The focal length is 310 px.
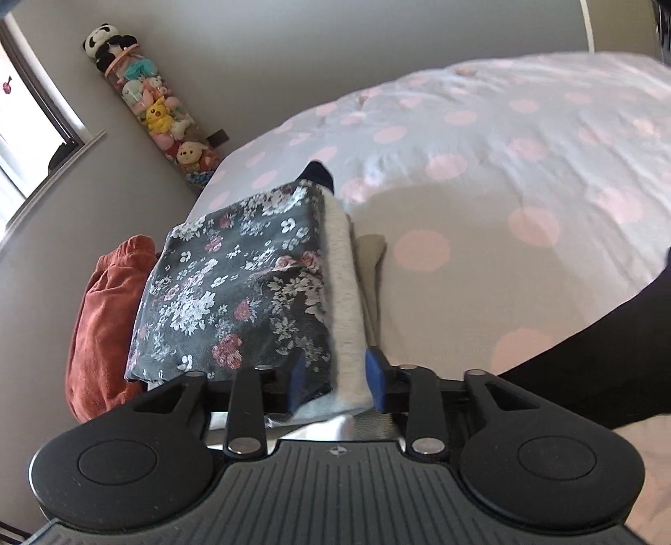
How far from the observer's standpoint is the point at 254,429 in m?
0.067

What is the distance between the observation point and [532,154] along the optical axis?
0.403m

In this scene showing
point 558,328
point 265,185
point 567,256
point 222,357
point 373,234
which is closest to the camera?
point 222,357

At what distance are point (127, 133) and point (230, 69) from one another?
694 millimetres

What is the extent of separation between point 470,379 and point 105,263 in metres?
0.576

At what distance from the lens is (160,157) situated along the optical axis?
1.577m

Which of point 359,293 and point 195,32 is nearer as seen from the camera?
point 359,293

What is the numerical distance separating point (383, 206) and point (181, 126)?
1.636 metres

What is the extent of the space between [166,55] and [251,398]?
2008 millimetres

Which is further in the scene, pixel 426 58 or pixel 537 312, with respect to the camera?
pixel 426 58

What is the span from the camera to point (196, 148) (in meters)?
1.625

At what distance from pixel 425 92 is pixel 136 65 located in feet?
5.188

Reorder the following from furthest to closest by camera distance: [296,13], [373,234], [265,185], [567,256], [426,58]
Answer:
[426,58], [296,13], [265,185], [373,234], [567,256]

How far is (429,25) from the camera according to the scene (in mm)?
1142

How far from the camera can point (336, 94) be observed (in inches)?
59.07

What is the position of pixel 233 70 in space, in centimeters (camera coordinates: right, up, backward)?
(-57.2, 116.5, -138.3)

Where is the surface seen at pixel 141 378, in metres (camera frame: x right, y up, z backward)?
(-0.183, -0.092, -0.241)

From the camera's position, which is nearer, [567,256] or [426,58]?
[567,256]

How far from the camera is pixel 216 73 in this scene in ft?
4.559

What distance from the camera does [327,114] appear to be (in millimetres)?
817

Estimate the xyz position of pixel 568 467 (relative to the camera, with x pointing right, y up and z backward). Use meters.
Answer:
(0.048, -0.039, -0.042)

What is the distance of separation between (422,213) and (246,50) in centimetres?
156.0

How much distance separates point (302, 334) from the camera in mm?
223
